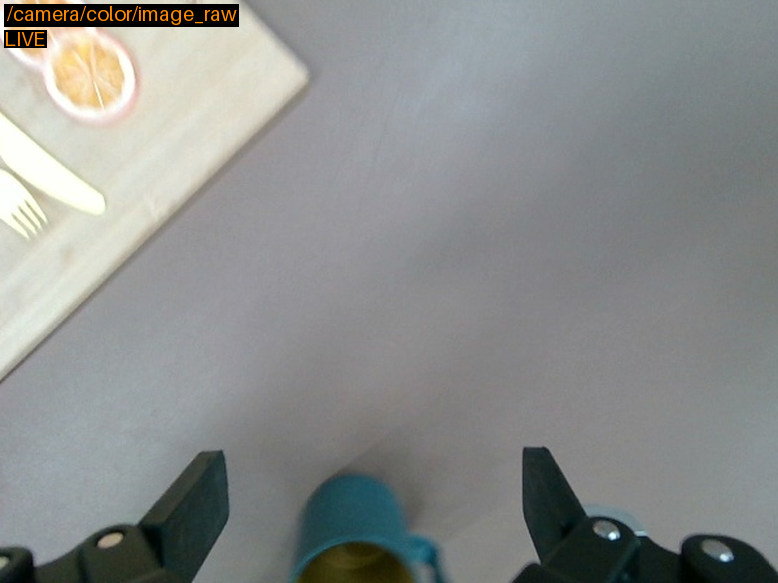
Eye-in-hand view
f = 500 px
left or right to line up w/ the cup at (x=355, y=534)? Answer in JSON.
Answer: {"result": "left"}
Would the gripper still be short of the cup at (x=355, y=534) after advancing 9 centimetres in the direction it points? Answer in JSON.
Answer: {"result": true}
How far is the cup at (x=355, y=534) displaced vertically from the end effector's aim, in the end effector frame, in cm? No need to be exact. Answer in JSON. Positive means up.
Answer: {"up_cm": -11}
